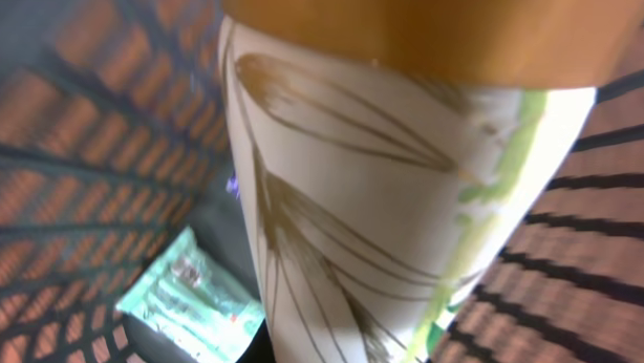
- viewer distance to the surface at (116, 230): 21.9 centimetres.
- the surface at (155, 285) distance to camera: 28.8 centimetres.
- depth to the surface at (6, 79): 10.9 centimetres.
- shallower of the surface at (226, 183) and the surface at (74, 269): The surface at (74, 269).
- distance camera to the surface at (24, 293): 18.0 centimetres.
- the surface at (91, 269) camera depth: 22.3 centimetres.
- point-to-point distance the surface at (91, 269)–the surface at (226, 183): 12.4 centimetres.
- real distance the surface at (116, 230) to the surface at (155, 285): 8.9 centimetres.
